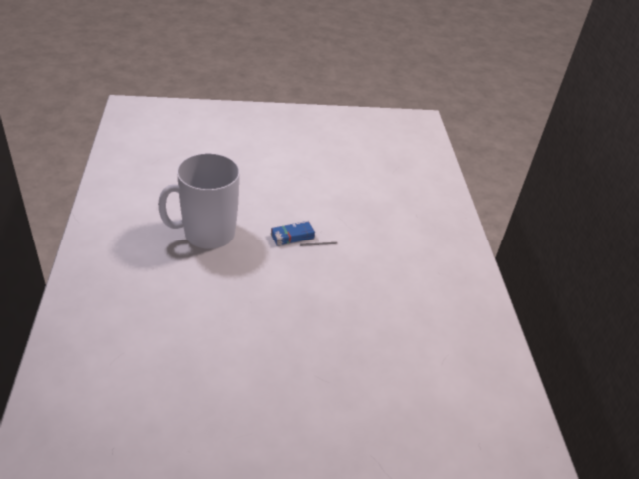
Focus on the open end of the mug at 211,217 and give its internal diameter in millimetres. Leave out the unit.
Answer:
77
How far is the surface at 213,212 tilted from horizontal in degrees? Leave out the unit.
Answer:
88
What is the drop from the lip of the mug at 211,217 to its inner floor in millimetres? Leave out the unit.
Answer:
102
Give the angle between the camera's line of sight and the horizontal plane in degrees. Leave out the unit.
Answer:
42
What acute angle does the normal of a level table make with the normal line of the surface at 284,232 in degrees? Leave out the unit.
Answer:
2
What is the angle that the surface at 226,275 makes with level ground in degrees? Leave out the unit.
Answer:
0
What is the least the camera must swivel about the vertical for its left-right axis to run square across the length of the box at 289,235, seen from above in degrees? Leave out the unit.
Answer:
63
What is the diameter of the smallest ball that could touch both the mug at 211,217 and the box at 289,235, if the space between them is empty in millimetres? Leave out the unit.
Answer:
48
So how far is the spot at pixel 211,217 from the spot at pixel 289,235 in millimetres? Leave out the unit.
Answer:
116
